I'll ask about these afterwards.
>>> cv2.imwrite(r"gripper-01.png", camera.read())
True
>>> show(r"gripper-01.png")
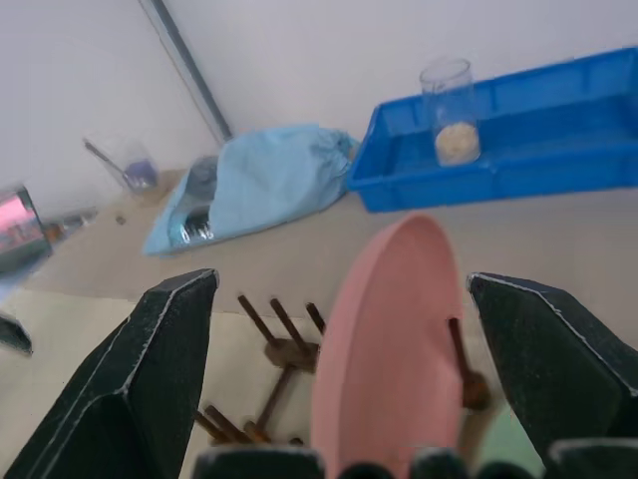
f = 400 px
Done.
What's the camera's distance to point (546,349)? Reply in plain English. Roughly 2.8 inches.
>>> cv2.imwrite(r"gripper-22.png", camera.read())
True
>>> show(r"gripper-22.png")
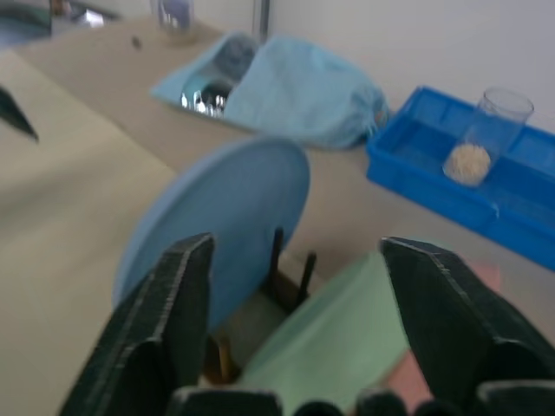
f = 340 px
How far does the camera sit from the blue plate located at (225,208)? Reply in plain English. Approximately 8.3 inches.
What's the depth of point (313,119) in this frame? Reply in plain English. 18.4 inches or so.
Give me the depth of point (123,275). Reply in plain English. I'd say 6.4 inches.
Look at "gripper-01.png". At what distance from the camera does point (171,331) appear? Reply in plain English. 2.8 inches from the camera.
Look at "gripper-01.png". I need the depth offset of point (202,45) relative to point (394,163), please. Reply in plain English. Point (202,45) is farther by 11.2 inches.
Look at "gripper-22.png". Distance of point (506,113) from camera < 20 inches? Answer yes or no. Yes.
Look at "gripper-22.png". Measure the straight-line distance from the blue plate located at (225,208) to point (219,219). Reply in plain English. Straight line: 0.3 inches.
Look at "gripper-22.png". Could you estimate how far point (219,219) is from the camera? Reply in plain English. Looks like 8.4 inches.
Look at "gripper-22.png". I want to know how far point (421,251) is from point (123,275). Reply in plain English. About 5.3 inches apart.
